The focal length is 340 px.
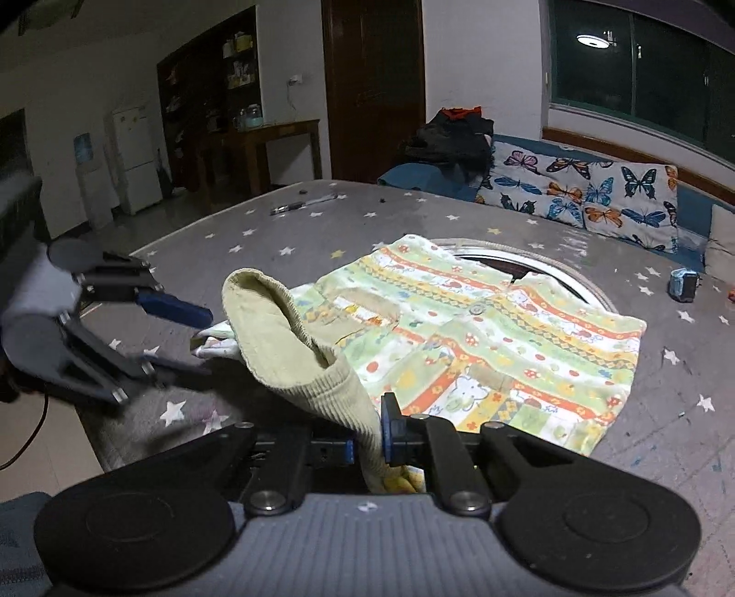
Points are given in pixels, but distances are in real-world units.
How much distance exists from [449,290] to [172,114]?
15.886 feet

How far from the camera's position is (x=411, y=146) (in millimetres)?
1538

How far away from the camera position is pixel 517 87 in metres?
1.573

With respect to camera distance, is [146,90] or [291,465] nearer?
[291,465]

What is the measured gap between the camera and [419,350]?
0.248m

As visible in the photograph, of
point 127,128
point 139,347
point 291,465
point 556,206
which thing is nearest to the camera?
point 291,465

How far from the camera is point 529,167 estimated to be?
1.596 m

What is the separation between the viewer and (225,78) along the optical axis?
9.084 feet

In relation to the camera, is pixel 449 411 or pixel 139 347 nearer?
pixel 449 411

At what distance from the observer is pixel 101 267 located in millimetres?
185

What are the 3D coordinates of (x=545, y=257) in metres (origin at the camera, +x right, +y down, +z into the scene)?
(0.247, -0.085, 0.425)

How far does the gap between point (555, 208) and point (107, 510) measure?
6.114 ft

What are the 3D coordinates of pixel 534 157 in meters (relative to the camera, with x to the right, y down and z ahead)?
(0.930, -0.895, 1.586)

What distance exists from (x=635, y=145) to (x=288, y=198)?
239.5 cm

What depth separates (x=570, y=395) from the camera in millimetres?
224

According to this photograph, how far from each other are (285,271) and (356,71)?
2.600 m

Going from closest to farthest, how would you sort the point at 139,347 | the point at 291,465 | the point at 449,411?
1. the point at 291,465
2. the point at 449,411
3. the point at 139,347

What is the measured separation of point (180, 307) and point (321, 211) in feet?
1.404

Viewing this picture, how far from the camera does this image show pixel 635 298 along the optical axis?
333 mm

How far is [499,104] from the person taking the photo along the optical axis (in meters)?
1.699

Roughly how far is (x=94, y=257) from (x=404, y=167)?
1540mm

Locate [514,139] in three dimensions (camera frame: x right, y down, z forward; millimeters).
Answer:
(872, -1063, 1692)

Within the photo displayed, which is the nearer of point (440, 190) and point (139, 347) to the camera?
point (139, 347)
